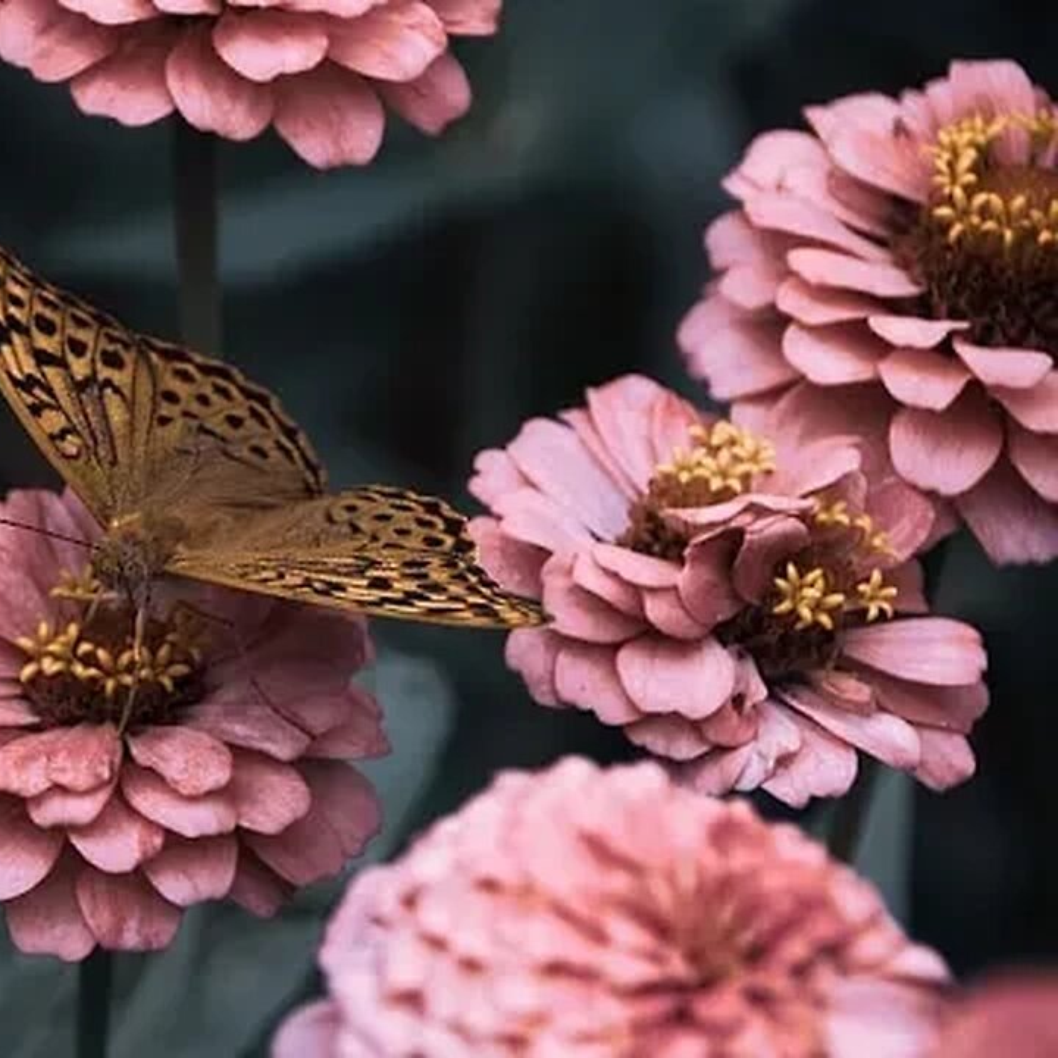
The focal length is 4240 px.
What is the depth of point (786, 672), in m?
0.456
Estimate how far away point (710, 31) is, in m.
0.651
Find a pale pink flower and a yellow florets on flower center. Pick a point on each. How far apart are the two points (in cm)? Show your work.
Pale pink flower: at (99, 748), depth ≈ 44.1 cm
Yellow florets on flower center: at (109, 661), depth ≈ 45.4 cm
Difference across the image ≈ 0.9 cm
Depth difference = 45.4 − 44.1 = 1.3 cm
Total distance = √(difference across the image² + depth difference²) = √(0.9² + 1.3²) = 1.6 cm
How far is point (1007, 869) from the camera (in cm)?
62.8
